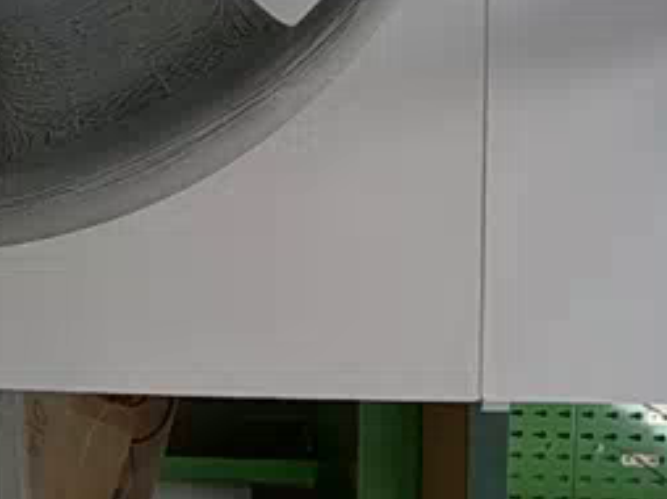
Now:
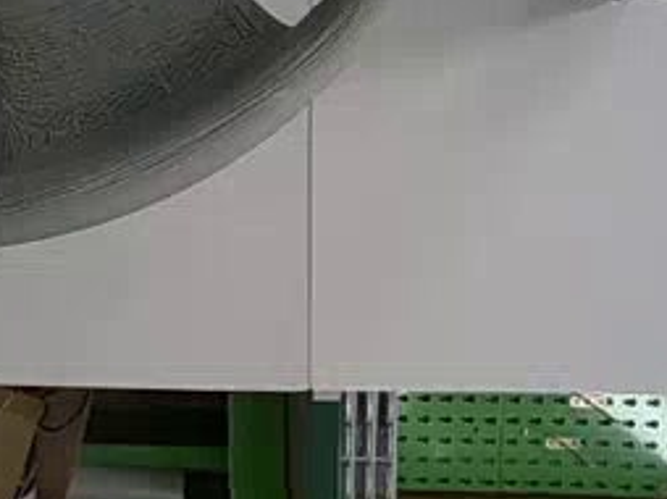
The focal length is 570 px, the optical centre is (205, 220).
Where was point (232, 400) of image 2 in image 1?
[362, 410]
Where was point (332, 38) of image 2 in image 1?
moved
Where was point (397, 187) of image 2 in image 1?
[572, 195]
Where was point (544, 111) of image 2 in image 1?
out of view
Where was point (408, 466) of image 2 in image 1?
hidden
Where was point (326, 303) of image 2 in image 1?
[498, 311]
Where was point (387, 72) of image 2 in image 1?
[562, 79]
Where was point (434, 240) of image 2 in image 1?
[610, 247]
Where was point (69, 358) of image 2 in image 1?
[232, 367]
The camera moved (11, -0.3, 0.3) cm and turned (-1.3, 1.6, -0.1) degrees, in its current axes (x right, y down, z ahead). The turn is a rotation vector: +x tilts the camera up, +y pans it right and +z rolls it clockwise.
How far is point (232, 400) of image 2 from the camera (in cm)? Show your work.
In image 1: (362, 410)
Lens distortion: small
With the camera's turn undone = (362, 410) rotated by (1.3, -1.6, 0.1) degrees = (344, 395)
Parallax in x = 344 − 232 = 112 px
Pixels from centre = 344 − 205 = 139 px
Depth = (focal length × move right − pixels from centre × move ahead) / parallax = (570 × 11 − 139 × 0.3) / 112 = (6270 − 41.7) / 112 = 6228.3 / 112 = 55.6 cm
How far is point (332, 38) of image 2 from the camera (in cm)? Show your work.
In image 1: it moved, so can't triangulate
Depth ≈ 12.1 cm
